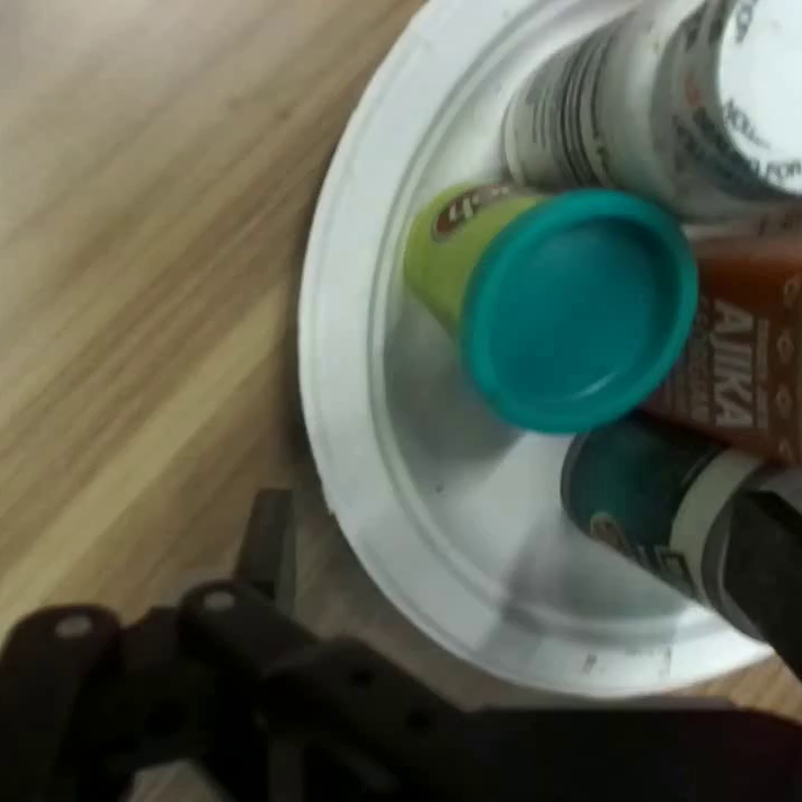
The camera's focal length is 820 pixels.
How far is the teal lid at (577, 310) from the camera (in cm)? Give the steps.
Real size ≈ 4.8 cm
Edges: (529, 427), (625, 195)
Apparent size = sqrt((625 - 529)^2 + (427 - 195)^2) = 251 px
Distance from the camera = focal length * real size / apparent size = 820 * 4.8 / 251 = 15.7 cm
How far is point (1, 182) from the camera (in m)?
0.176
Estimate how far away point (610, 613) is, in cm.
24.2
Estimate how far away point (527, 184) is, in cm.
19.1
